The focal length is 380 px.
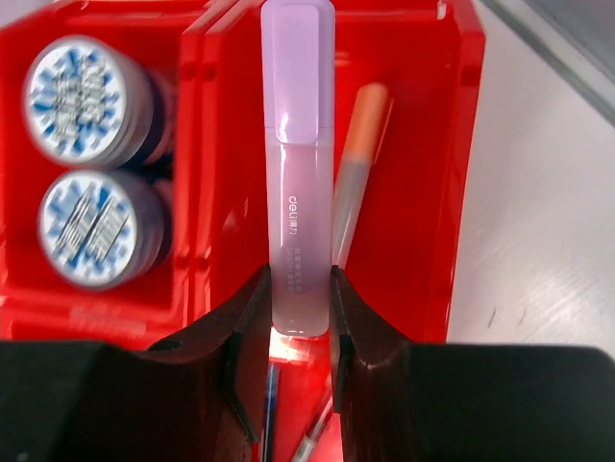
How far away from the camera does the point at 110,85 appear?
0.186 meters

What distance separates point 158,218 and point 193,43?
0.090 metres

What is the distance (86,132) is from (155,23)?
2.87 inches

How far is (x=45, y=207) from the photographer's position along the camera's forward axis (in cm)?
20.0

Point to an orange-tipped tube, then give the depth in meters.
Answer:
[357, 164], 0.218 meters

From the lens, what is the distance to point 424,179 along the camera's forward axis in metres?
0.229

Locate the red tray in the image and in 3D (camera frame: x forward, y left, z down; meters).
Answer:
(423,144), at (0.226, -0.064, -0.050)

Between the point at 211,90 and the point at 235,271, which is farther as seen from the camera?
the point at 235,271

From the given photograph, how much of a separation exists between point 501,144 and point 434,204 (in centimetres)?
8.4

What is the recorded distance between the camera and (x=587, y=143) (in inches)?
8.38

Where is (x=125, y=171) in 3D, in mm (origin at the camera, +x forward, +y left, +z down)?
(203, 103, -31)

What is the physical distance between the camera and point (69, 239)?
0.199m

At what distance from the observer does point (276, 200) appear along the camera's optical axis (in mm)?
130

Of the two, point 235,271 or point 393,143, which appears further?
point 393,143

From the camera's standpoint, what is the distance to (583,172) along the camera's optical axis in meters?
0.215

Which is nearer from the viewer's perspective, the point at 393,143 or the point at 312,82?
the point at 312,82

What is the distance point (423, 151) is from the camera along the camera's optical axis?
8.93 inches

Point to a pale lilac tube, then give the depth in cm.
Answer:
[299, 144], 12.1 cm

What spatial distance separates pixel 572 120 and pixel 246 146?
18.5cm

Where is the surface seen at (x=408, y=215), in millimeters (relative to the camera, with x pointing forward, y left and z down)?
(232, -57, -8)
